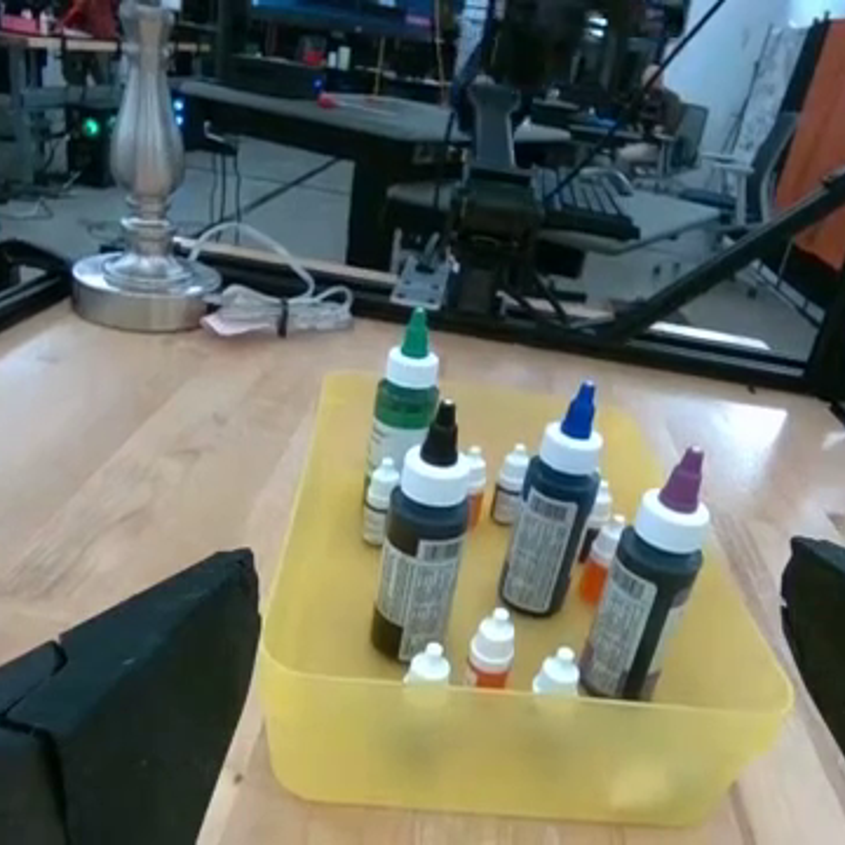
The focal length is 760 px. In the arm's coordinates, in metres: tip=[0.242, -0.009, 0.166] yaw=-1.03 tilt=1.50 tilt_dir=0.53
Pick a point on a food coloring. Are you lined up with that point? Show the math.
Food coloring: pixel (536, 529)
Going straight down, the gripper lands: below the image
Gap right in the image ≈ 0.052 m
Gap up in the image ≈ 0.215 m
Image right, in the arm's axes = (cos(yaw), sin(yaw)) = (cos(-1.03), sin(-1.03)) = (0.515, -0.857)
Image up, in the arm's axes = (-sin(yaw), cos(yaw)) = (0.857, 0.515)
Move = gap right × image right + gap up × image up = 0.052 × (0.515, -0.857) + 0.215 × (0.857, 0.515) = (0.211, 0.066) m
Goal = tip + move = (0.242, -0.009) + (0.211, 0.066) = (0.453, 0.057) m
Distance to move = √(0.211² + 0.066²) = 0.221 m
Lined up (within 0.02 m)? 0.221 ≥ 0.02, so no
